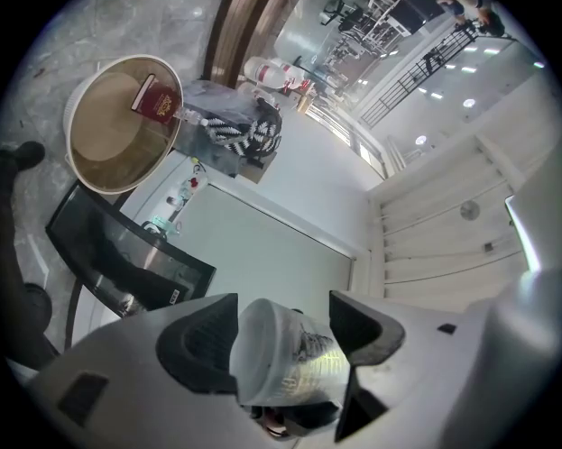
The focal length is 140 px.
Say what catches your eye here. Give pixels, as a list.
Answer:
- container (290,360)

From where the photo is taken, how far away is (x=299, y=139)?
199.6 cm

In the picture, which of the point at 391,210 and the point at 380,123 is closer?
the point at 391,210

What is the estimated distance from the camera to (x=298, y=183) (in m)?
1.57

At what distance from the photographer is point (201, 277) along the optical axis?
0.50m

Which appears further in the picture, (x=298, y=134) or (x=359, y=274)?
(x=298, y=134)

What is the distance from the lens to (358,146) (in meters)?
4.09

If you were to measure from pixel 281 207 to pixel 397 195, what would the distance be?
6.687 ft

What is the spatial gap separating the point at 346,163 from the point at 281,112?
1.55 m

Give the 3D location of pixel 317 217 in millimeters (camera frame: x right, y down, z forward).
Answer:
(418, -77, 1502)

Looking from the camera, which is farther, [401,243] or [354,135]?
[354,135]

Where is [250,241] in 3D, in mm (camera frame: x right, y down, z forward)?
(-304, 166, 1322)

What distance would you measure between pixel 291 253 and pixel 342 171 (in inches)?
68.18

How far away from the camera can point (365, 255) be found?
1.67m

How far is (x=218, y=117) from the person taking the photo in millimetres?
706

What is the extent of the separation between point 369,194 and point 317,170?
1189mm

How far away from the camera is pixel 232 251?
1213mm

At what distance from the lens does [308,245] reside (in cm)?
158.6
